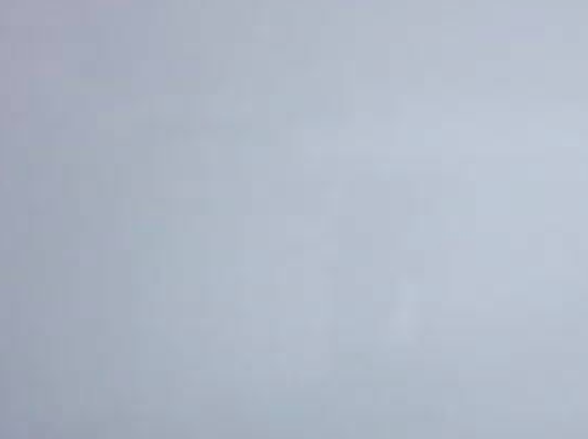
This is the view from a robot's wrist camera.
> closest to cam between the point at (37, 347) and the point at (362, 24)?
That would be the point at (362, 24).
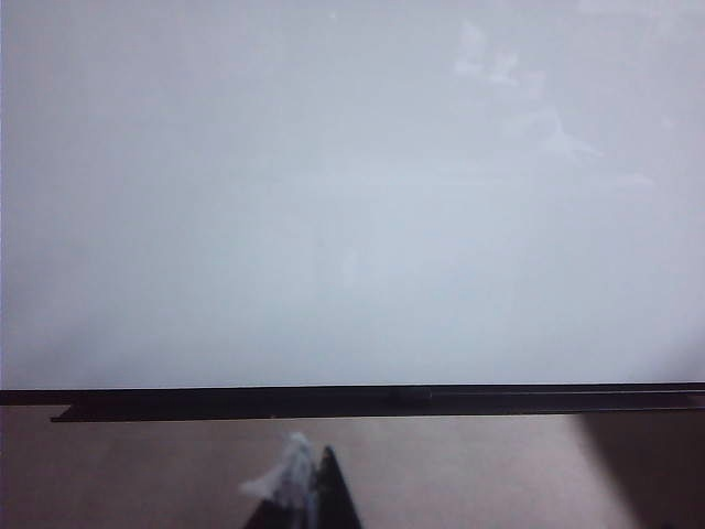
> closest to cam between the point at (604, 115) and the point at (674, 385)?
That would be the point at (604, 115).
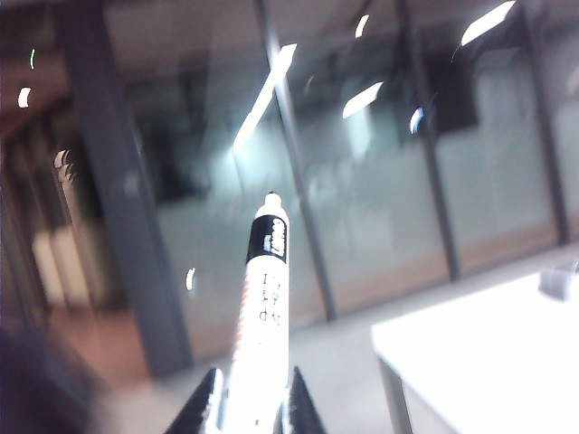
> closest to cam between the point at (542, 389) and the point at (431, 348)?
That would be the point at (542, 389).
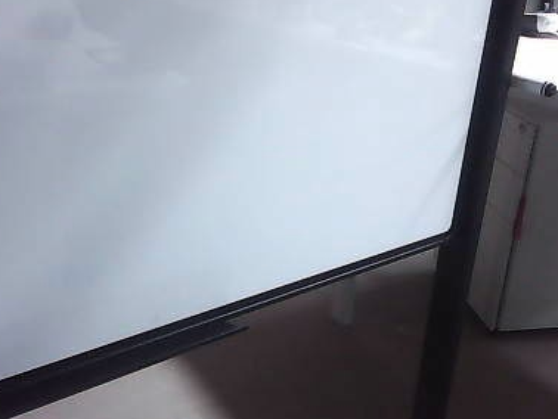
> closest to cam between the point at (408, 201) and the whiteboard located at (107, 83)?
That would be the whiteboard located at (107, 83).
